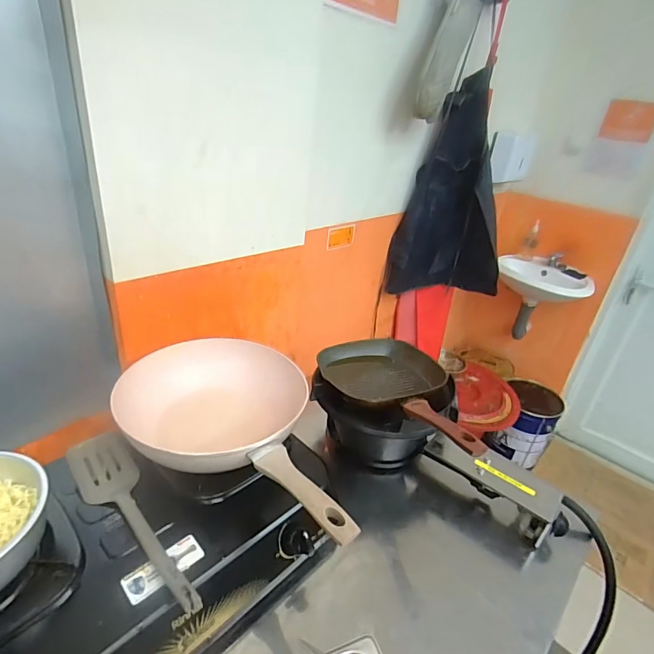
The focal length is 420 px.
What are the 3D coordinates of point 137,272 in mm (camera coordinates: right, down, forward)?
(-328, -94, 723)

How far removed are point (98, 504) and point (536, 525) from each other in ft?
2.415

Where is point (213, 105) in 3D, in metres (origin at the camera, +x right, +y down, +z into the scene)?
(-0.185, -0.359, 0.679)

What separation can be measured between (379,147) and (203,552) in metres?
1.079

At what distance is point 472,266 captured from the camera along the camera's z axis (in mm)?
1502

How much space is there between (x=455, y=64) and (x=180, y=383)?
1061 millimetres

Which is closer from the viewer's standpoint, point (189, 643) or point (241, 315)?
point (189, 643)

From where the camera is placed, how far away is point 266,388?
773 millimetres

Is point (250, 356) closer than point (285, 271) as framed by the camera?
Yes

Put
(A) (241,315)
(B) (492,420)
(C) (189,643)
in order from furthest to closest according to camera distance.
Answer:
(B) (492,420) > (A) (241,315) > (C) (189,643)

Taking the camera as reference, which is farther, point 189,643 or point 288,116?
point 288,116

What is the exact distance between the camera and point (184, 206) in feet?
2.405

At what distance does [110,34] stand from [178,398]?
53.9cm

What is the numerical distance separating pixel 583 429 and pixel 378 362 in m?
1.887

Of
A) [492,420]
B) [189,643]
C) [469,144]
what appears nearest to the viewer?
[189,643]

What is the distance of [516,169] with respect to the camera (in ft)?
5.574

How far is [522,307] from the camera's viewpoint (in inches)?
77.60

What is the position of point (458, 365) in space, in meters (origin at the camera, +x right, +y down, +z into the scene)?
(0.610, 0.177, 1.934)

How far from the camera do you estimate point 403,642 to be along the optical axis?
1.963 ft

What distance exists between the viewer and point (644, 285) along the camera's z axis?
1776mm

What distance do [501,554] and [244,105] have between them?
3.025ft

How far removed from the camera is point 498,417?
1730 mm

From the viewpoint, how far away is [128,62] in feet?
1.911
